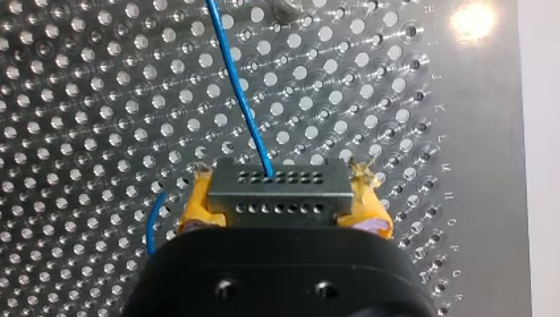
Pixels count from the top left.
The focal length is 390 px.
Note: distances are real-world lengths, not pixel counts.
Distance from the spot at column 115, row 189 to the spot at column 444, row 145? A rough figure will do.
The distance is about 0.24 m.
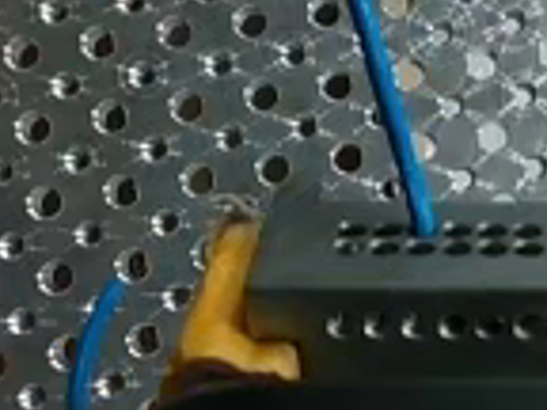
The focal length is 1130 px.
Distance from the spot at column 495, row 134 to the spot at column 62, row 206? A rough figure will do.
The distance is about 0.12 m.
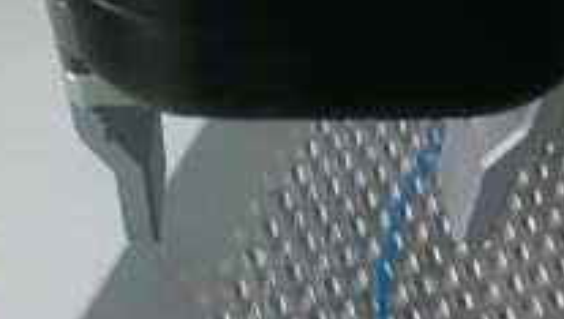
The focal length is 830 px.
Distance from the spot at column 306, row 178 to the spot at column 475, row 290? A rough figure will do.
The distance is about 0.10 m.
